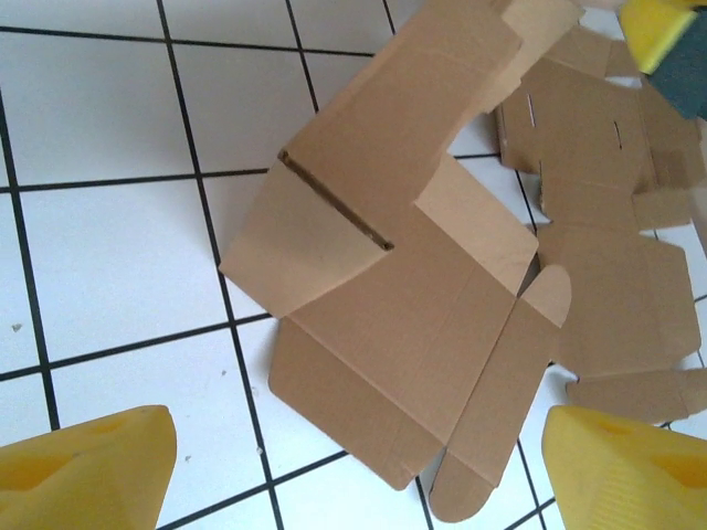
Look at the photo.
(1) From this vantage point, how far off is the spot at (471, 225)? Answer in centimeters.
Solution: 38 cm from the camera.
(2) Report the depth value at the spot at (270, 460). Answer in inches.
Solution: Depth: 10 in.
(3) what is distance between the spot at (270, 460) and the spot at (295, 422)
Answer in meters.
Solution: About 0.03 m, straight-line.
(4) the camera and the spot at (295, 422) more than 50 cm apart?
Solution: no
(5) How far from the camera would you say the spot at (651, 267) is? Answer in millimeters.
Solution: Approximately 478 mm.
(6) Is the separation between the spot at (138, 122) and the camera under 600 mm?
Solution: yes
